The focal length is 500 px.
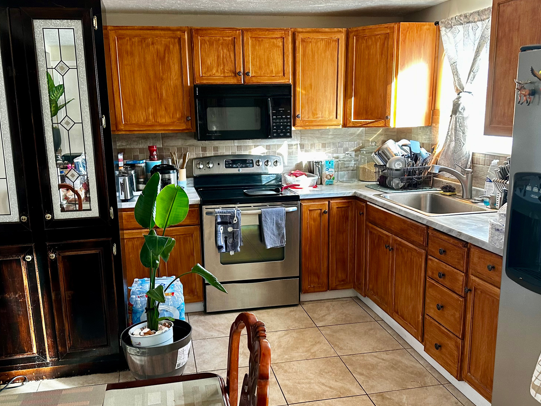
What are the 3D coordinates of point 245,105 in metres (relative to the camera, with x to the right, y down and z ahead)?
(-0.20, -0.78, 4.06)

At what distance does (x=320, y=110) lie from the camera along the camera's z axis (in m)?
4.23

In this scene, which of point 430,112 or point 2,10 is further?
point 430,112

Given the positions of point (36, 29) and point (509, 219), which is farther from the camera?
point (36, 29)

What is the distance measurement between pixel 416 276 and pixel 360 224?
89 cm

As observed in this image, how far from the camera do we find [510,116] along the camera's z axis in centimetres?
260

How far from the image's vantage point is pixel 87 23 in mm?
2712

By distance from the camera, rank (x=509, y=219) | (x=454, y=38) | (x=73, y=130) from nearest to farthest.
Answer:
(x=509, y=219)
(x=73, y=130)
(x=454, y=38)

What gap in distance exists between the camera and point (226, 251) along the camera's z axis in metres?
3.77

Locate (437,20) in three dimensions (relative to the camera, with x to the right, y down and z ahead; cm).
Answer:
(130, -141, 398)

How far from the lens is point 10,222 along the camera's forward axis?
2.79 m

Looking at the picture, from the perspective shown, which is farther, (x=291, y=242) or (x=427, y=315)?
(x=291, y=242)

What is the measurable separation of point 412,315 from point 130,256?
203cm

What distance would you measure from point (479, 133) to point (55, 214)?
290 centimetres

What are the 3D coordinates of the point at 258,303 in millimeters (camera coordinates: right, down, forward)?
(-95, 799, 3967)

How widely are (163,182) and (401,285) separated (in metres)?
1.97

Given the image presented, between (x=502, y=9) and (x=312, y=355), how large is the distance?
227 centimetres

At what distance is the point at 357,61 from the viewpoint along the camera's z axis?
13.7 ft

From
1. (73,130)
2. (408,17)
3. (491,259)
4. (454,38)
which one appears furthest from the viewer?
(408,17)

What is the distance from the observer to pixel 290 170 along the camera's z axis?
458 cm

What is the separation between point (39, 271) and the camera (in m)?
2.86

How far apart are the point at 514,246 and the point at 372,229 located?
1831mm

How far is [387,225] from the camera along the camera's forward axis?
3.51 metres
